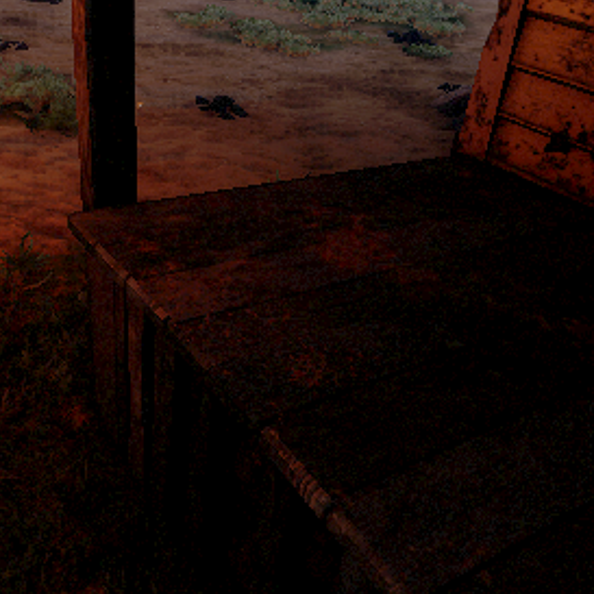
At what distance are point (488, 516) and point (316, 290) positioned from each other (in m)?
0.89

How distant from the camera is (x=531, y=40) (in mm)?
3049

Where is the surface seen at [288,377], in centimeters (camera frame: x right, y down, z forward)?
(-2, 20, 169)

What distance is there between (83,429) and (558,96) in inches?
95.6

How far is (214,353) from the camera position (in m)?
1.74

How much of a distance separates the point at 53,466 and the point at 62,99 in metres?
4.78

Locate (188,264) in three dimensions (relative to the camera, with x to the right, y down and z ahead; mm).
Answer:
(-337, -95, 2135)

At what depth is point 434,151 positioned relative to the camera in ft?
22.2

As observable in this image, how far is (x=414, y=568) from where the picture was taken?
4.12ft

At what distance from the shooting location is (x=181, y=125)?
21.7 ft

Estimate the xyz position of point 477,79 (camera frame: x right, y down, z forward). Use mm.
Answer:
(822, -987, 3288)

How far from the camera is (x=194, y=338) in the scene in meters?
1.78

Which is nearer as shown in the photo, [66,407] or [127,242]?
[127,242]

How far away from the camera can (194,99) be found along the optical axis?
7.34 m

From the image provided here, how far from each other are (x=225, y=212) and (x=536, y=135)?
1488mm

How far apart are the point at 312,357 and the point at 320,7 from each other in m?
12.5

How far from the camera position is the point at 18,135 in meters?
5.88

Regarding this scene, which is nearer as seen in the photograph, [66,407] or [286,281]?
[286,281]

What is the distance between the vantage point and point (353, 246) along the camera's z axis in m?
2.37

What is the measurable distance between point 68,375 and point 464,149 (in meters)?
2.13
